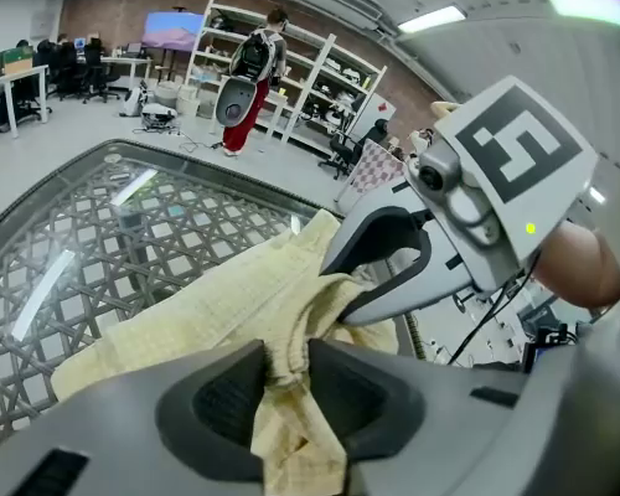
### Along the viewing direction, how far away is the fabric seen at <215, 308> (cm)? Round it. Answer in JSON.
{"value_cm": 14}

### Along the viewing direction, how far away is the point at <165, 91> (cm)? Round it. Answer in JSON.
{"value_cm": 170}

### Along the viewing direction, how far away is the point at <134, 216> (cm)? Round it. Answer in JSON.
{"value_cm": 17}

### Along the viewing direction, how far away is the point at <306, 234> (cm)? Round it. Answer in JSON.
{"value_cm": 24}

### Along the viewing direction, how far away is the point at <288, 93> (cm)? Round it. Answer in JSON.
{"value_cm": 268}

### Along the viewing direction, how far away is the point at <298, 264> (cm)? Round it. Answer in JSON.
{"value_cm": 22}

